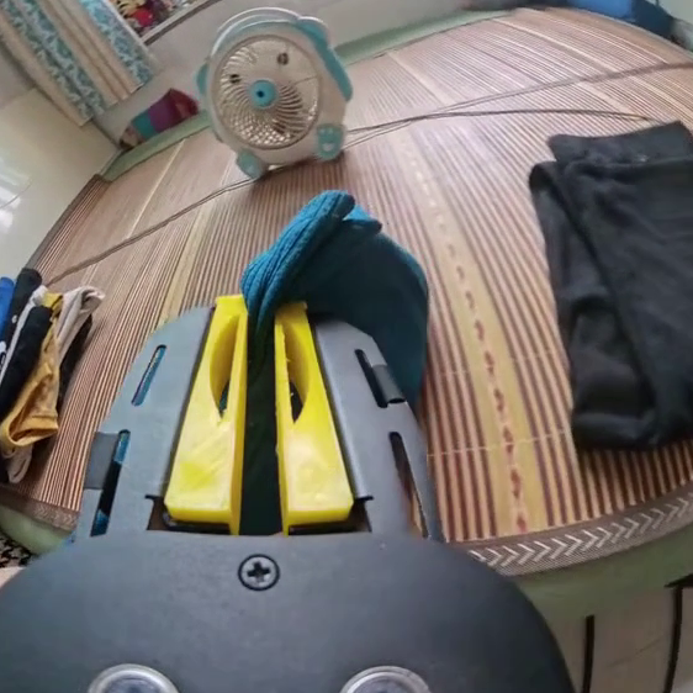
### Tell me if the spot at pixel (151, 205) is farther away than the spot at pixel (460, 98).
Yes.

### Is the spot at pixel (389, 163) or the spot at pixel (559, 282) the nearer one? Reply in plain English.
Looks like the spot at pixel (559, 282).

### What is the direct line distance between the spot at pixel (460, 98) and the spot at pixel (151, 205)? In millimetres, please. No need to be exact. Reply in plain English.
That's roughly 792 mm.

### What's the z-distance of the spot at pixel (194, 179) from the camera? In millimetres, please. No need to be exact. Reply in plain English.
It's roughly 747 mm from the lens.

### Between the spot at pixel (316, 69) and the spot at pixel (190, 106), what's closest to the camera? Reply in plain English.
the spot at pixel (316, 69)

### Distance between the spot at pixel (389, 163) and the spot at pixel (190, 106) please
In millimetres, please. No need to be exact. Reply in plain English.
roughly 1242 mm

